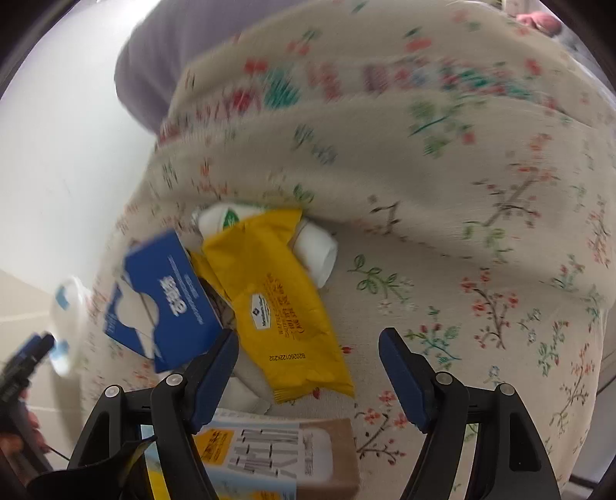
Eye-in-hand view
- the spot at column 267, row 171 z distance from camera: 12.1 cm
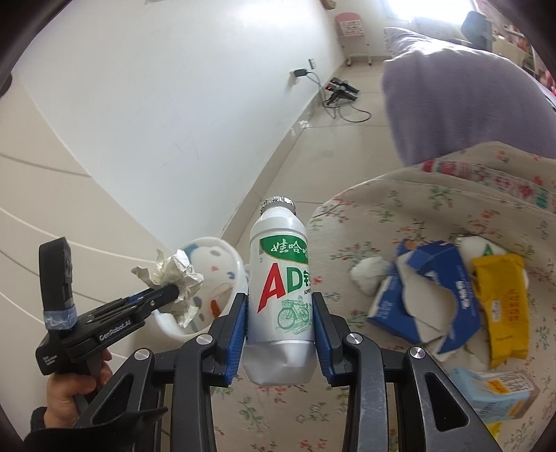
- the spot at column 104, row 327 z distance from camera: 11.5 cm
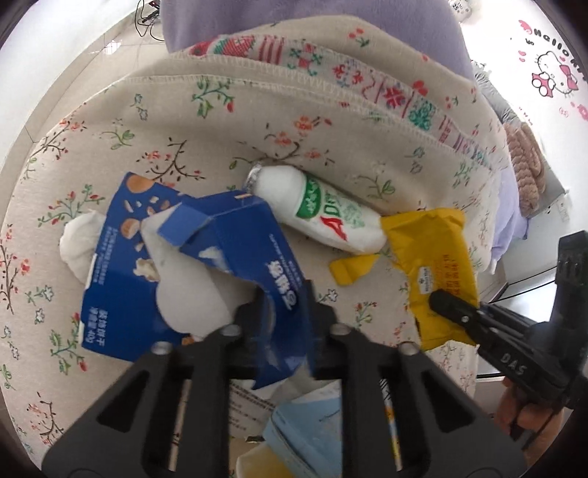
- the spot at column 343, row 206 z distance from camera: 16.2 cm
